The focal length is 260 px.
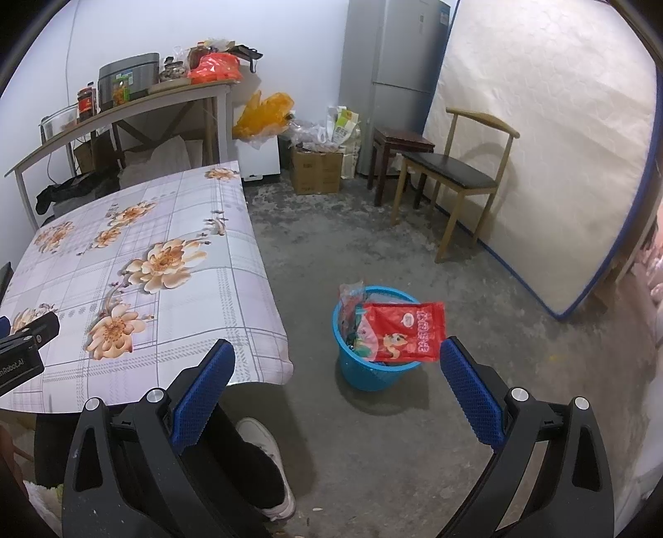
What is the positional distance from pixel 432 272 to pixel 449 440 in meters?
0.721

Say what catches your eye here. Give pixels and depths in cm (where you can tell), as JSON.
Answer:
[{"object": "leaning mattress", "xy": [551, 137]}, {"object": "fridge", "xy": [398, 70], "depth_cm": 129.8}, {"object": "red snack bag", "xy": [404, 333], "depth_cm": 55.1}, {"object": "blue plastic waste basket", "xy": [375, 371], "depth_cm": 50.3}]

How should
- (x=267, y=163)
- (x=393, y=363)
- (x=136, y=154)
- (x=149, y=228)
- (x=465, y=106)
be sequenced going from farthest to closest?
(x=267, y=163) > (x=465, y=106) > (x=136, y=154) > (x=393, y=363) > (x=149, y=228)

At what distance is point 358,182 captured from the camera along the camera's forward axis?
5.803 ft

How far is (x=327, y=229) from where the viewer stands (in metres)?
1.256

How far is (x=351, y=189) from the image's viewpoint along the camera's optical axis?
1.664 m

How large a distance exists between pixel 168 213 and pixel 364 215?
3.719 ft

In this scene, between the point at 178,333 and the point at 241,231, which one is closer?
the point at 178,333

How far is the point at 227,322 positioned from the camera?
0.780 ft

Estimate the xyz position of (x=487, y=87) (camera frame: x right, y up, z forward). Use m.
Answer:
(0.861, 1.068, 0.989)

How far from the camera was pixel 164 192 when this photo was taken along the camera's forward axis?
0.462 meters

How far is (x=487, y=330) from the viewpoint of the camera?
2.820 feet

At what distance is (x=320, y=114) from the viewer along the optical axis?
6.259 ft

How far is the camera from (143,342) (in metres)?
0.200

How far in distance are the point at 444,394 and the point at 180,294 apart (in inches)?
29.04

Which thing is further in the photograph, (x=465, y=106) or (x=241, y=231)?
(x=465, y=106)

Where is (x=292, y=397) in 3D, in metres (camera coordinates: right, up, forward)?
(-0.127, -0.342, 0.631)

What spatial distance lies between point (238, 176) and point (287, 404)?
605 mm
